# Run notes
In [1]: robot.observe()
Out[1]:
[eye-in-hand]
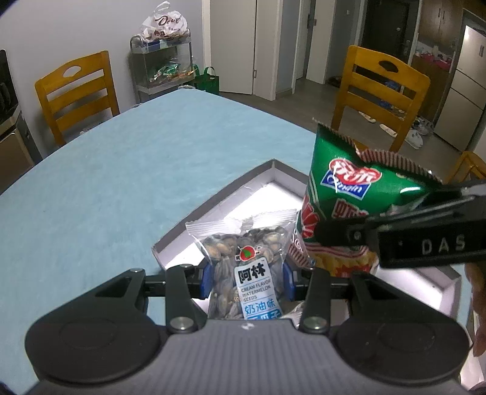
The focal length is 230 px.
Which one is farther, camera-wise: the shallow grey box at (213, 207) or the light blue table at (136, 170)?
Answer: the light blue table
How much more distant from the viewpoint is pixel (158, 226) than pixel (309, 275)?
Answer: about 17.3cm
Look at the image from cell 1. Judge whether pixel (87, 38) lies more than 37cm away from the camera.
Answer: yes
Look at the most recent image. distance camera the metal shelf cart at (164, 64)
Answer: about 119.7cm
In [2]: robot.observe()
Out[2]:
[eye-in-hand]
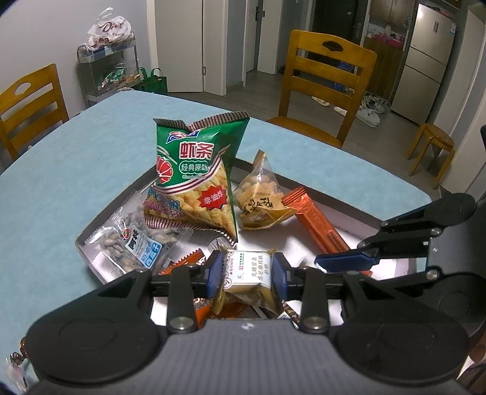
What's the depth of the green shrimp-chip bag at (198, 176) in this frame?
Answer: about 20.1cm
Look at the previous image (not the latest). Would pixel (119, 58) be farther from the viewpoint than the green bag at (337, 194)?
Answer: yes
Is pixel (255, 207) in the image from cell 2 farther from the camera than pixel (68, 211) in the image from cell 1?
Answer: no
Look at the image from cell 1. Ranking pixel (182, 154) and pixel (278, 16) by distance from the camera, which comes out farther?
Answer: pixel (278, 16)
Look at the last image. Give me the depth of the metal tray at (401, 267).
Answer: about 20.0cm
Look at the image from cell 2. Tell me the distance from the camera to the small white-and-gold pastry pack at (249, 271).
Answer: about 12.2cm
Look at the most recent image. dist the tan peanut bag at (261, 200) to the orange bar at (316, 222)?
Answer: about 5.9cm
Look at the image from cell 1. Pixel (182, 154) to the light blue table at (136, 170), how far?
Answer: about 8.3cm
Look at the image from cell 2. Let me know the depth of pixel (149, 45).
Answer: about 131.7cm
